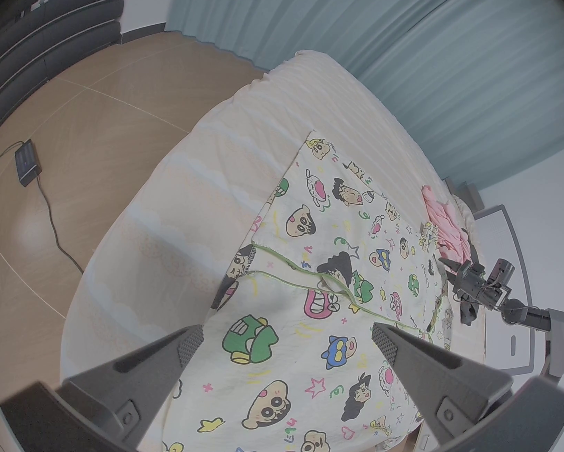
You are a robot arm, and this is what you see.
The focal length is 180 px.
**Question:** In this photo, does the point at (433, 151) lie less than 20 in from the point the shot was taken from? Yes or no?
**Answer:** no

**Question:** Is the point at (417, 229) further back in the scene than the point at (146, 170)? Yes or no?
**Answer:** no

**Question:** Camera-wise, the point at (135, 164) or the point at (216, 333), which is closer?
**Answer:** the point at (216, 333)

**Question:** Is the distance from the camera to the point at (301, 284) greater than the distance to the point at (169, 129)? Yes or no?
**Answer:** no

